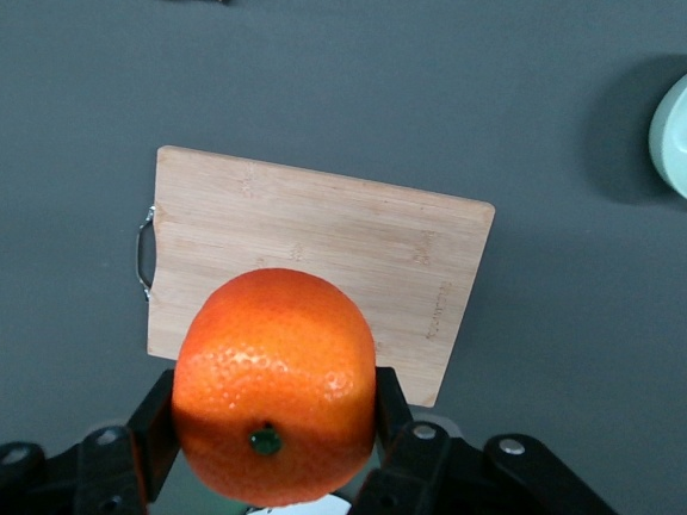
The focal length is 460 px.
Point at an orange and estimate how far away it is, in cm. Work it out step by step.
Position in the image: (274, 383)
Edge pixels: (174, 387), (375, 387)
Size in pixels = 375 - 174 = 201 px
Real size: about 6.1 cm
Distance from the camera = focal length * real size / size in pixels = 460 * 6.1 / 201 = 14.0 cm
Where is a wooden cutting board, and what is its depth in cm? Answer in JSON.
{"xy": [398, 247], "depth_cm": 45.8}
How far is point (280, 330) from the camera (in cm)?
13.6
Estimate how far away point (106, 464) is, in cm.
10.2
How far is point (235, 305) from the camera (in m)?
0.144
